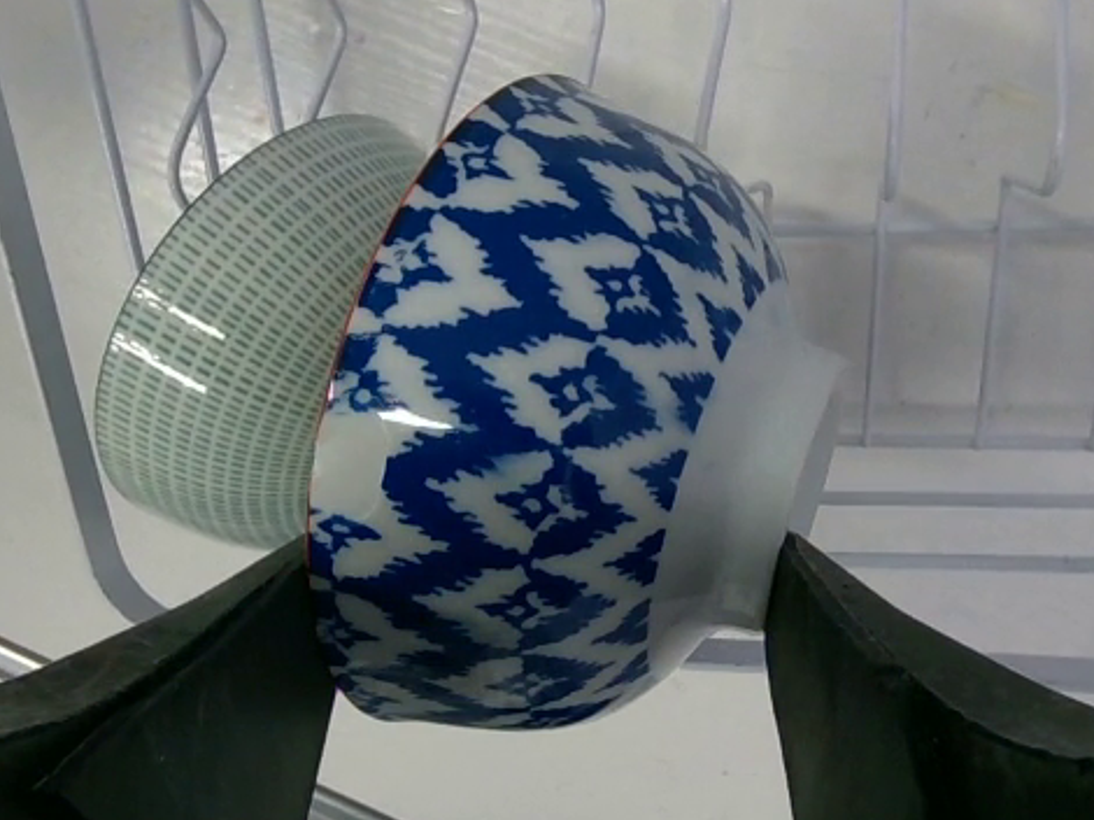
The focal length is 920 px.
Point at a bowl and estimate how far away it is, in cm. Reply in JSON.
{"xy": [580, 418], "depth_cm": 11.6}
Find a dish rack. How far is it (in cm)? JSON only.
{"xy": [1036, 194], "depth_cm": 25.4}
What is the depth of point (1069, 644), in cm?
30.0
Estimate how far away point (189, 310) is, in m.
0.18
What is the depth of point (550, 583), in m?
0.12
